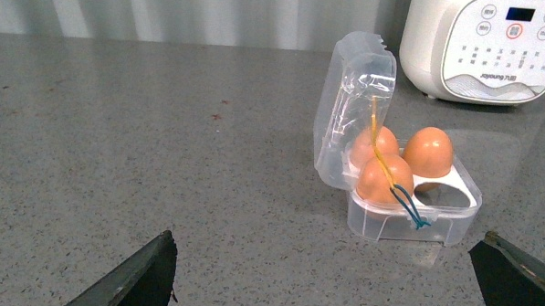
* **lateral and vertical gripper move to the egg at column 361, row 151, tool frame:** right 3.8 centimeters, down 4.3 centimeters
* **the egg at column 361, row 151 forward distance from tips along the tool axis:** 14.0 centimeters
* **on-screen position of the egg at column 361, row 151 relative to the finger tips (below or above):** above
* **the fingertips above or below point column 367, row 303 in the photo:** above
